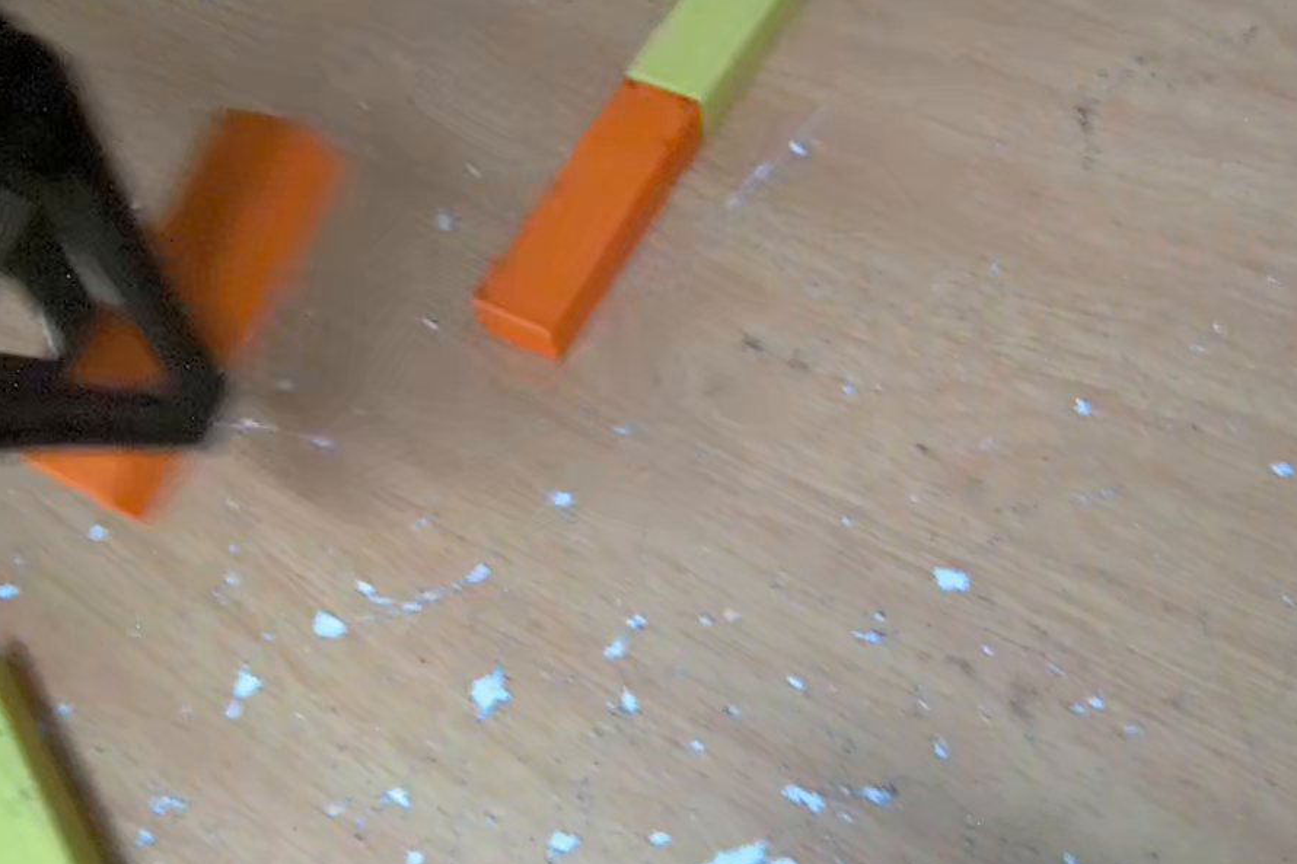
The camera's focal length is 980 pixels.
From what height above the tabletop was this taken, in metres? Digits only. 0.228
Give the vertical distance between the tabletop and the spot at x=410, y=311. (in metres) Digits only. 0.000
